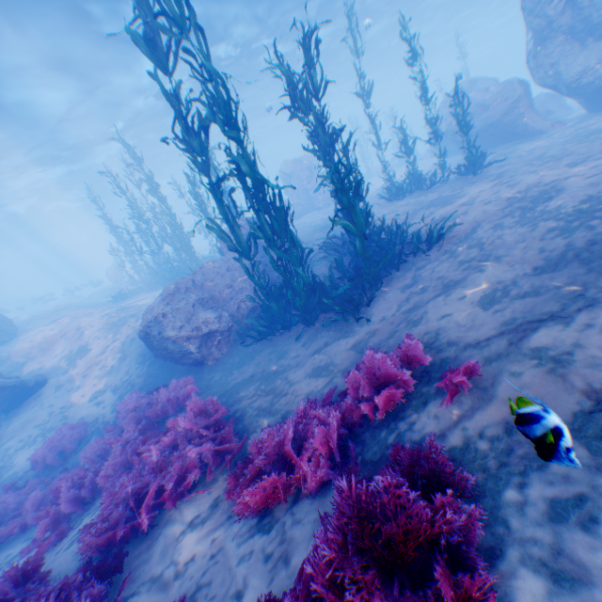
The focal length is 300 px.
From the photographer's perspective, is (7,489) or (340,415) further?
(7,489)

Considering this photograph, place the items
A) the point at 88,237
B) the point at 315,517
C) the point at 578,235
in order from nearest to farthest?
the point at 315,517 → the point at 578,235 → the point at 88,237

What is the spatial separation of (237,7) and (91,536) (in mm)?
24489

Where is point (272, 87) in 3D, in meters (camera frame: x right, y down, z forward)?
(-3.01, -22.46, 31.59)

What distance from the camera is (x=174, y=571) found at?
3191 millimetres

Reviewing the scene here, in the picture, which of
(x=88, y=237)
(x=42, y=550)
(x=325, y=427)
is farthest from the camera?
(x=88, y=237)

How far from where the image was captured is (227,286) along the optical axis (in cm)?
1027

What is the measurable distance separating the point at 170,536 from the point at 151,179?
56.7 feet

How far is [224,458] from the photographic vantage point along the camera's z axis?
15.4 ft

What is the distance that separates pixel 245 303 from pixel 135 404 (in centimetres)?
411

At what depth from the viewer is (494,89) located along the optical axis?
1417 centimetres

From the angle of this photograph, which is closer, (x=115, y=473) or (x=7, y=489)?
(x=115, y=473)

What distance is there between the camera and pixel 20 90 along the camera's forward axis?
54.8 feet

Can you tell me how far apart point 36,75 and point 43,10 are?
4.67 m

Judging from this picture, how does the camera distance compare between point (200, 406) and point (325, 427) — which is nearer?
point (325, 427)

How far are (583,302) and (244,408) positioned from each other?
17.4 ft

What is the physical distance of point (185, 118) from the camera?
6.50 meters

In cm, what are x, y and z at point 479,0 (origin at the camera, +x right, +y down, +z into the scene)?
(1943, -3276, 3281)

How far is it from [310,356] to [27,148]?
29.4 m

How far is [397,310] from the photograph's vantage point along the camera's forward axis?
5691mm

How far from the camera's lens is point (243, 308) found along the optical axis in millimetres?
9695

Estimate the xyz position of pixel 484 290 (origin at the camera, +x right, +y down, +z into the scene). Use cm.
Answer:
(278, -16, 455)

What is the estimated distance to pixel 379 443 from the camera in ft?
10.6
